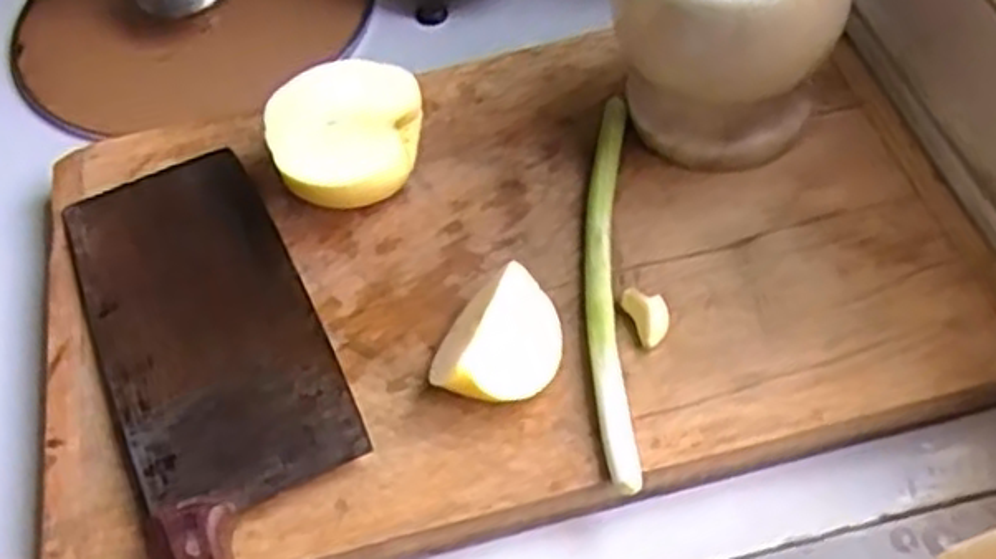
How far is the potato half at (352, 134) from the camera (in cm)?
53.1
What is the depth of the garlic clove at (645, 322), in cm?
48.1
